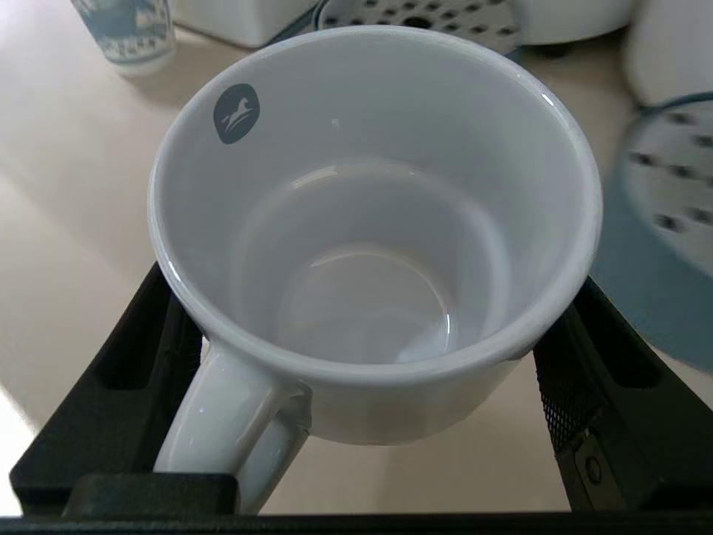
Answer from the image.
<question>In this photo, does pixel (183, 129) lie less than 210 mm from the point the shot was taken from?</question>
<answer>yes</answer>
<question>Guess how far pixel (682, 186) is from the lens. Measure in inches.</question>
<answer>8.1</answer>
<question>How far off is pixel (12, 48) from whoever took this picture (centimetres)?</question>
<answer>39.9</answer>
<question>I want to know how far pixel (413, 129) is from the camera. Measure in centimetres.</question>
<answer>11.7</answer>
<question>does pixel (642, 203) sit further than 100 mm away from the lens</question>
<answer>yes</answer>
